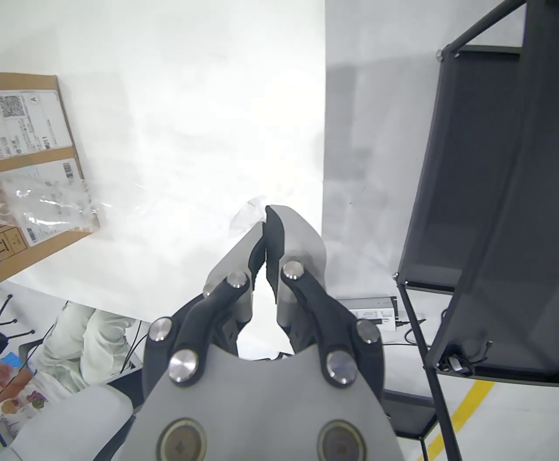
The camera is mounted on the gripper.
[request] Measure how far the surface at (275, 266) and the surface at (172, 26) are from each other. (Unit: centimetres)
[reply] About 25.8 cm.
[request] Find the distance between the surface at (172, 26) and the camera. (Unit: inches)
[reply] The surface at (172, 26) sits about 7.7 in away.
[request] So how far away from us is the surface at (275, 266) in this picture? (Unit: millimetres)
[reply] I'd say 106 mm.
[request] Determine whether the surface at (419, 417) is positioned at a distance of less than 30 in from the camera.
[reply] no
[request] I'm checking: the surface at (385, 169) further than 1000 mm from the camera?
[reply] no
